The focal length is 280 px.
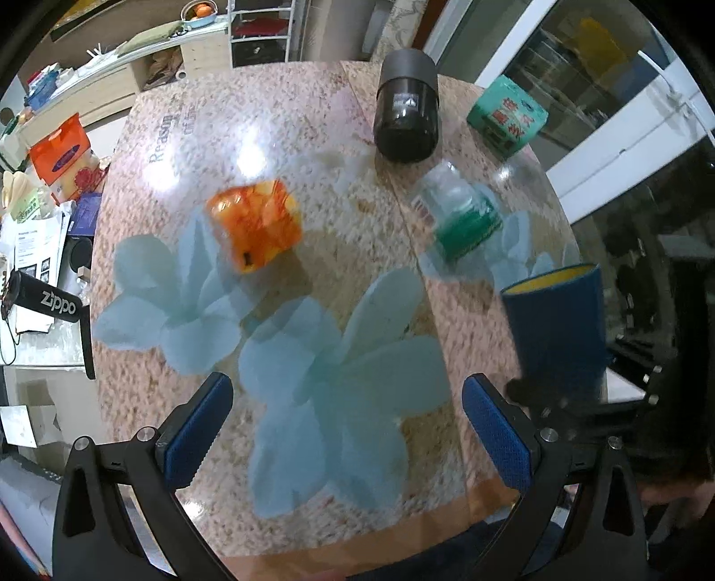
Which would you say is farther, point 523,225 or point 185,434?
point 523,225

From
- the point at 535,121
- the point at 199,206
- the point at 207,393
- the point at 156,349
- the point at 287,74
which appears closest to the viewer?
the point at 207,393

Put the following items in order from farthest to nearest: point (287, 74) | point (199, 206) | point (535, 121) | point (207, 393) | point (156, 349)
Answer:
point (287, 74), point (535, 121), point (199, 206), point (156, 349), point (207, 393)

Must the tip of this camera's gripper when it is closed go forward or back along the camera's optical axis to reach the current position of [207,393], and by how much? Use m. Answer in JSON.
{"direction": "back", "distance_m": 0.041}

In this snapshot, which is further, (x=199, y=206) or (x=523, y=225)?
(x=523, y=225)

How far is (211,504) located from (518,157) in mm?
596

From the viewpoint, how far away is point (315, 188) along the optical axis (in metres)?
0.249

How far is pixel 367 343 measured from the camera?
0.741 ft

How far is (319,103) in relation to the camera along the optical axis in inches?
11.06

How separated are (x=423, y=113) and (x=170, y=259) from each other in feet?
0.910

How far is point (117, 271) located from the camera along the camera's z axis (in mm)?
188

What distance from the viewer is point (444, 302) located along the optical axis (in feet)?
0.822

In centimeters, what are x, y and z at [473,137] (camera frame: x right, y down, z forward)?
(18.0, -23.5, 32.8)

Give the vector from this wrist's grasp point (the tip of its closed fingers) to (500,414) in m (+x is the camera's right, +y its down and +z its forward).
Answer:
(0.051, 0.005, -0.053)

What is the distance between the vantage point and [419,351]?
23.4 cm

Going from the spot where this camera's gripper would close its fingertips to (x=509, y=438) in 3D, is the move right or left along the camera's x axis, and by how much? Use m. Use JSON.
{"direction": "right", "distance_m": 0.050}

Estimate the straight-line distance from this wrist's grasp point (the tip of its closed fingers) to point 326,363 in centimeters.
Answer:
8.9

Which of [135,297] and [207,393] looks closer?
[207,393]

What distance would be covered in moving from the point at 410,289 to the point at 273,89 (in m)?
0.310

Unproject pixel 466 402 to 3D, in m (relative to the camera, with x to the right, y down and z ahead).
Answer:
(0.050, 0.047, 0.107)

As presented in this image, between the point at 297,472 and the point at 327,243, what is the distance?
7.82 inches

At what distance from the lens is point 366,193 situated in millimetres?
260

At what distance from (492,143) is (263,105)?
1.088ft

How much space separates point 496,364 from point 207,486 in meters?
0.297

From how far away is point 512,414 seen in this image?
76 millimetres

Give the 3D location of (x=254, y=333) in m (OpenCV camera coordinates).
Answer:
(-0.078, 0.029, 0.208)

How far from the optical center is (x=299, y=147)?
25.8 centimetres
